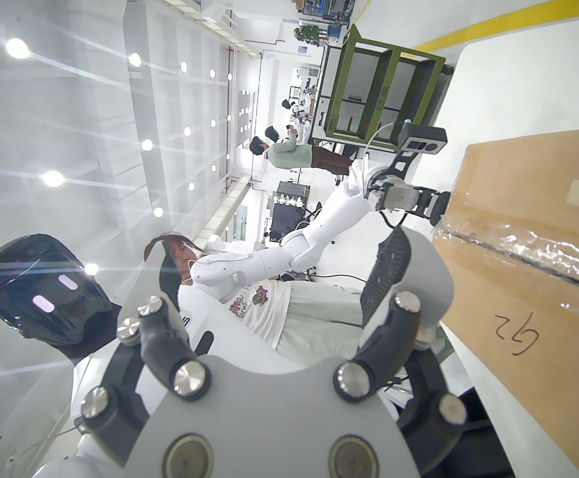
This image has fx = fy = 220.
What distance is there between pixel x=352, y=308 and pixel x=419, y=337? Report lengths in metres. Number only.
0.924
Which is further off, pixel x=203, y=437 or pixel x=136, y=239?
pixel x=136, y=239
Find the distance between pixel x=352, y=308 and the camera. Report lengths in metres. Number only.
0.906
What depth does the camera see pixel x=443, y=299 at? Report lengths in metres. Number only.
0.074
i need the depth for pixel x=419, y=337
Report lengths in metres. Number only.
0.071
Quick one: pixel x=230, y=206 or pixel x=91, y=315, which is farther out from the camera?
pixel x=230, y=206
